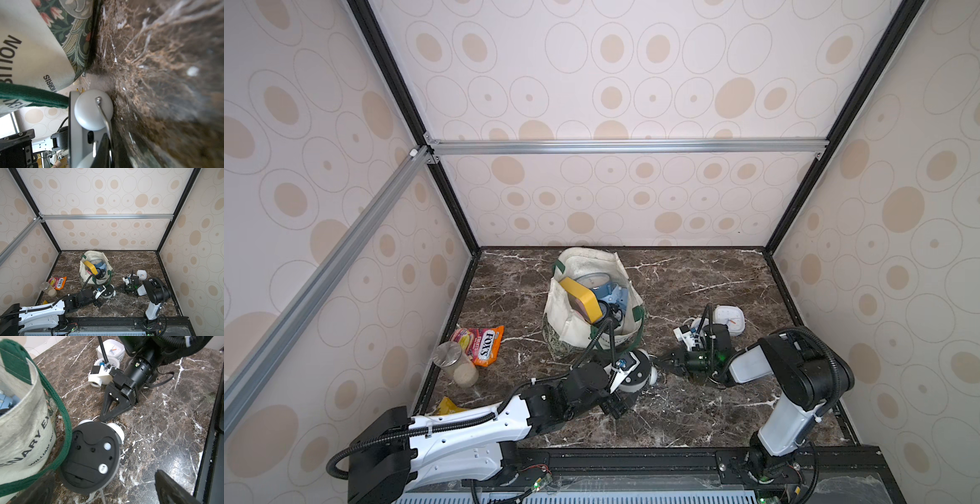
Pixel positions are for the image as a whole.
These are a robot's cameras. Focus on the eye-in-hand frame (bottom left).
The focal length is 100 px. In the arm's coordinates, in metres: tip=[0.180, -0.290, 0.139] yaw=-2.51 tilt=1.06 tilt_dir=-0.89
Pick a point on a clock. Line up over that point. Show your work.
Clock: pixel (91, 453)
Where the gripper would land: (111, 483)
Error right in the image ~ -0.023 m
Error up in the image ~ 0.031 m
Image right, in the arm's axes = (cos(yaw), sin(yaw)) = (cos(-2.51), sin(-2.51)) = (-0.807, -0.590)
Image up, in the arm's axes = (-sin(yaw), cos(yaw)) = (0.590, -0.807)
Move = error right * image right + error up * image up = -0.023 * (-0.807, -0.590) + 0.031 * (0.590, -0.807) = (0.037, -0.011) m
Goal = tip + move = (0.180, -0.290) + (0.037, -0.011) = (0.217, -0.301) m
Length of the move = sqrt(0.037**2 + (-0.011)**2) = 0.039 m
Lined up already (within 0.02 m)? 0.039 >= 0.02, so no
